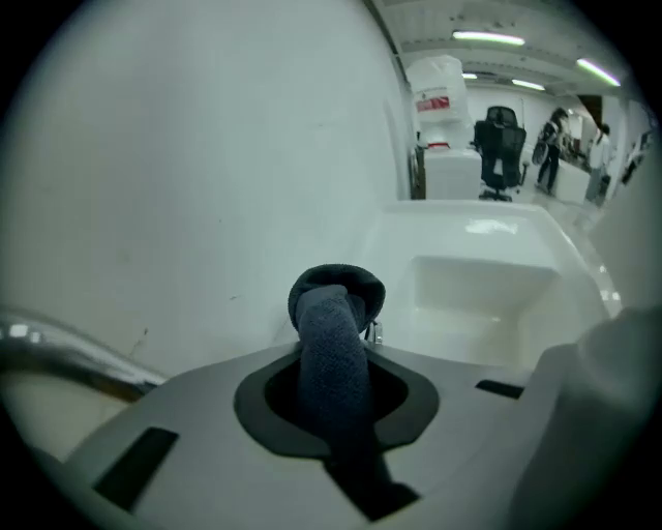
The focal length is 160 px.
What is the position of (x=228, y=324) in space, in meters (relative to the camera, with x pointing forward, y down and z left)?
(0.136, 0.062, 0.105)

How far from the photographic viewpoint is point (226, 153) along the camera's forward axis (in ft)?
0.386

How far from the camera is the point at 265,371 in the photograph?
0.064 metres

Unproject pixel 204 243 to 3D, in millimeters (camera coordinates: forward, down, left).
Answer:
(115, -18, 113)

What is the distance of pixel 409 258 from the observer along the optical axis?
0.290 m

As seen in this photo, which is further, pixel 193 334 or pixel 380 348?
pixel 193 334

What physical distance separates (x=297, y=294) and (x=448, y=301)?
0.334 metres

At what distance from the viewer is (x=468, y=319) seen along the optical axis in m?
0.262

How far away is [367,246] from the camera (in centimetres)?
35.0

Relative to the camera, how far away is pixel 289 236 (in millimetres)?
200

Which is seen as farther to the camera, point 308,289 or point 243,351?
point 243,351

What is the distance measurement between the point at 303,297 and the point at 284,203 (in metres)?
0.139

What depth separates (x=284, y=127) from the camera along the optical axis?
17.0 centimetres

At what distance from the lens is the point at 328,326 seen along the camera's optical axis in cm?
7.6

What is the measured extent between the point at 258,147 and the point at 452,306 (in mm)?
438

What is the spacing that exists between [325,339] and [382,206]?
48.3 cm

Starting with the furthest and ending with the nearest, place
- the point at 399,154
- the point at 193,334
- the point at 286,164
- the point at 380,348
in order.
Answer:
the point at 399,154, the point at 286,164, the point at 193,334, the point at 380,348

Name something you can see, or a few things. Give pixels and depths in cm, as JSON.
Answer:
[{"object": "cloth", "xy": [334, 341], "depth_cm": 7.2}]
